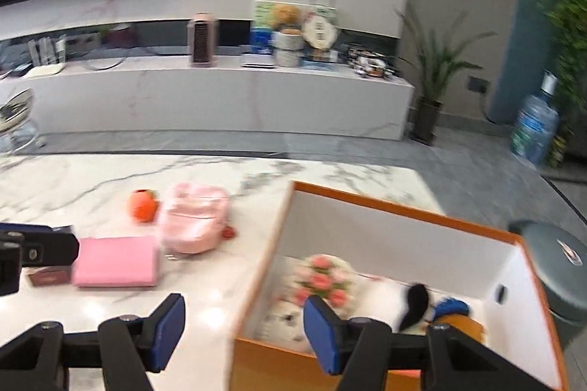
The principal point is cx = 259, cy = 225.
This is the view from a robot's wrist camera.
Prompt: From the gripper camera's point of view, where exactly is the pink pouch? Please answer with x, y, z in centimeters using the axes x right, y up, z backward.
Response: (-6.5, -0.8, -46.1)

